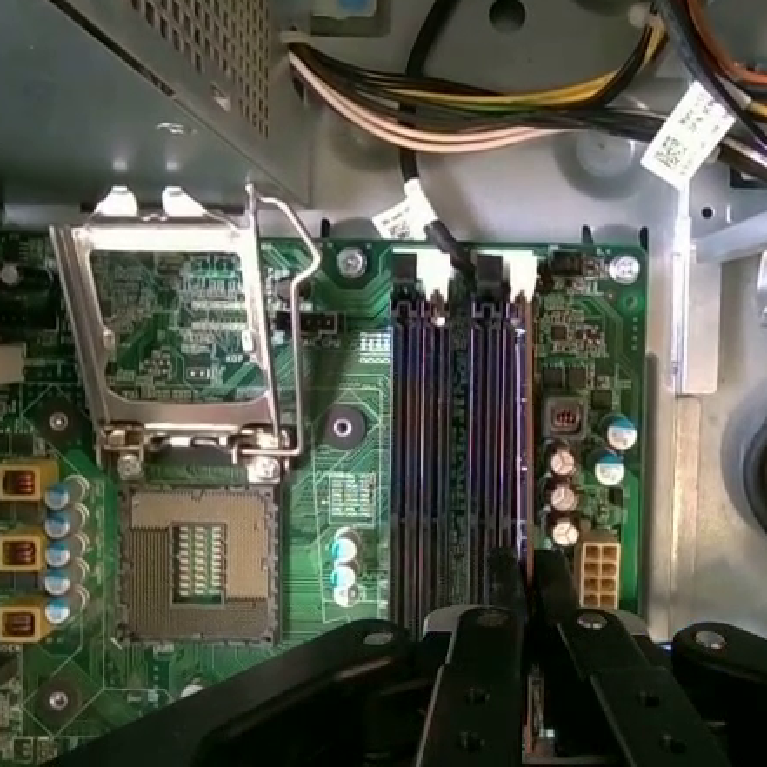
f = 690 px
Cutting away the image from the bottom up, is the ram gone before the white clips?
=> yes
Someone behind the camera has a finger on the open processor socket. Should I tell them to slide it right or left to reach the ram?
=> right
In a copy of this image mirrored left-to-right, is the open processor socket to the left or right of the ram?
=> right
